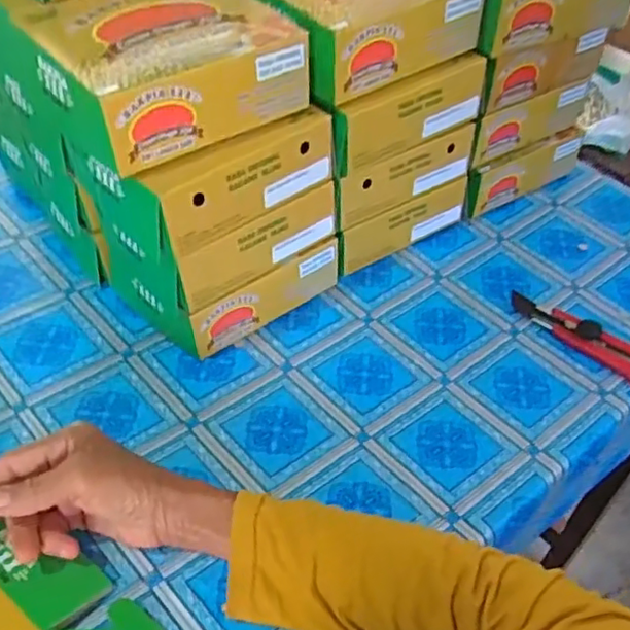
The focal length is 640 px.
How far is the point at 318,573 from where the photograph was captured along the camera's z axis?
36.7 cm

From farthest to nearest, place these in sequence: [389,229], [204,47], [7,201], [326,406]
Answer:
[7,201], [389,229], [326,406], [204,47]

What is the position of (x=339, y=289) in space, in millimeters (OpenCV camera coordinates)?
(25, -16, 624)

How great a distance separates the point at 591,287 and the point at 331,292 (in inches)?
9.94

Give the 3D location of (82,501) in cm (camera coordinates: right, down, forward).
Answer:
(-14.3, 11.8, 39.0)

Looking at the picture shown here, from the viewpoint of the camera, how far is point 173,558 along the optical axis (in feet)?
1.384

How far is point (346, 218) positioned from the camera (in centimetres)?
59.3

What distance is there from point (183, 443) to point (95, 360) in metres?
0.119

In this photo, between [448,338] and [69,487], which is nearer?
[69,487]

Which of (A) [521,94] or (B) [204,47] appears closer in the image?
(B) [204,47]

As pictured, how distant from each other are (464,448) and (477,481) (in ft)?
0.104

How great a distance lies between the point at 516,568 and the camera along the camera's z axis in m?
0.339

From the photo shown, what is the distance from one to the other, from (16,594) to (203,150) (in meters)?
0.318

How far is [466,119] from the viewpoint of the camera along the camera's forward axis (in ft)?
2.044

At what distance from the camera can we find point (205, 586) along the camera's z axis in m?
0.406

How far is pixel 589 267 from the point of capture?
640 mm

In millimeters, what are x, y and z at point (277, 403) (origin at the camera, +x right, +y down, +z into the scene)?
(-29, 76, 522)

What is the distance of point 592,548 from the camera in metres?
1.127

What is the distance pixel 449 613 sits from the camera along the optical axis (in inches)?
13.18

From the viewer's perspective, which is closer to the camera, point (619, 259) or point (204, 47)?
point (204, 47)

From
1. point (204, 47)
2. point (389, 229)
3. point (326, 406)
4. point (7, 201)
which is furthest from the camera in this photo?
point (7, 201)

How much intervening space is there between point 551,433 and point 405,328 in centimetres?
16.5

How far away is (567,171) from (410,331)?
31.3 cm
